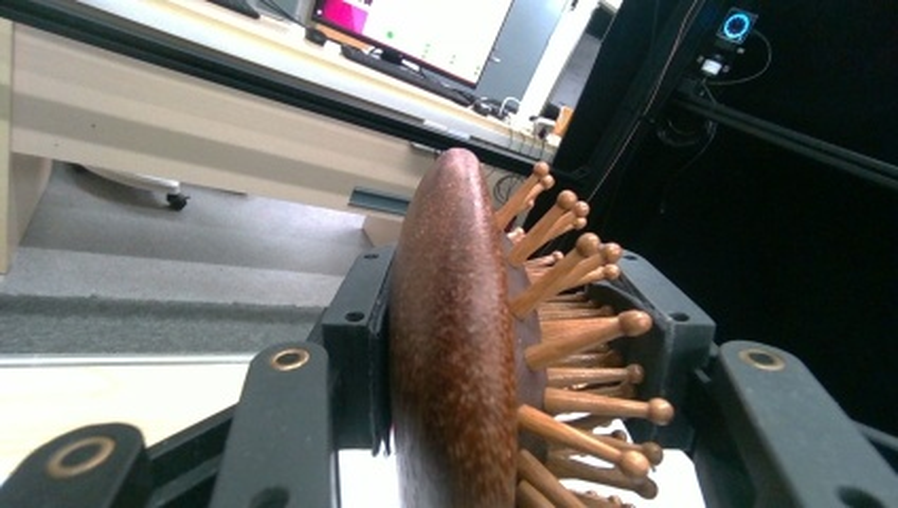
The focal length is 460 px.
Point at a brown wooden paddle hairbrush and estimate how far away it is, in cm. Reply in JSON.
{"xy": [473, 354], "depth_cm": 6.7}
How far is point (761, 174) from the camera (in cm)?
114.3
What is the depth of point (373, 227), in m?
2.054
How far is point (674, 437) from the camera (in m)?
0.083
